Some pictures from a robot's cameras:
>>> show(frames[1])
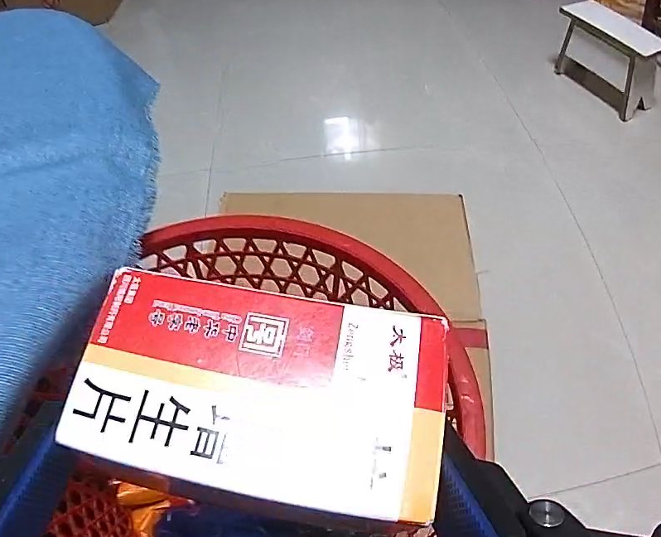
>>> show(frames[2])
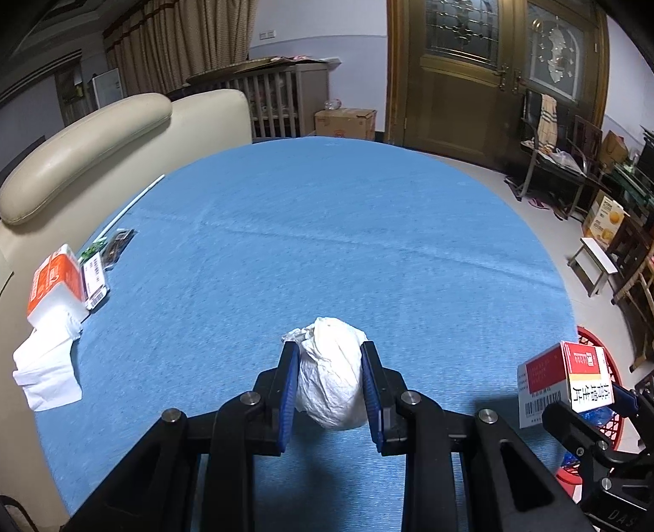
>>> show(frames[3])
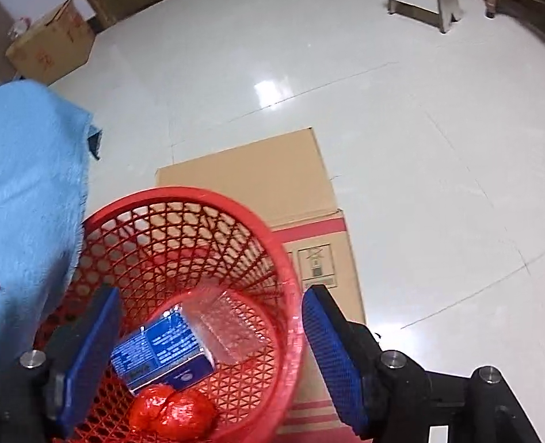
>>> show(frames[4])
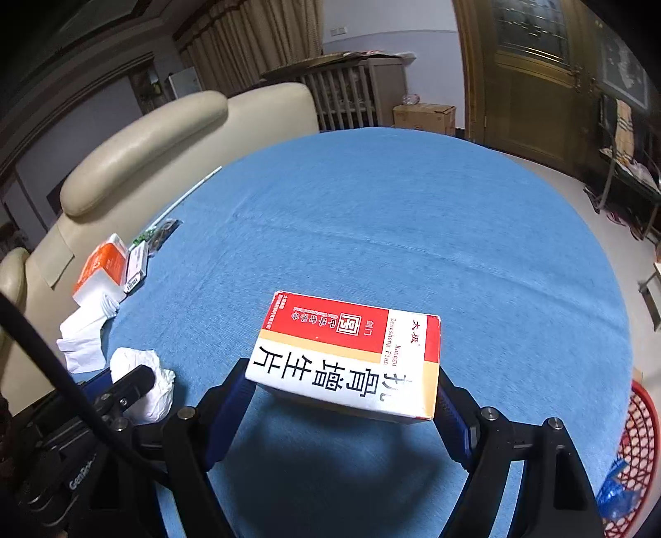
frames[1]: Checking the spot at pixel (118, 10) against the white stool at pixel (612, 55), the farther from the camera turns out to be the spot at pixel (118, 10).
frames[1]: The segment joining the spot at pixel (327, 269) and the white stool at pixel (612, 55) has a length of 1.326m.
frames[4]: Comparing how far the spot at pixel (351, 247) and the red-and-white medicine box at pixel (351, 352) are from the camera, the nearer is the red-and-white medicine box at pixel (351, 352).
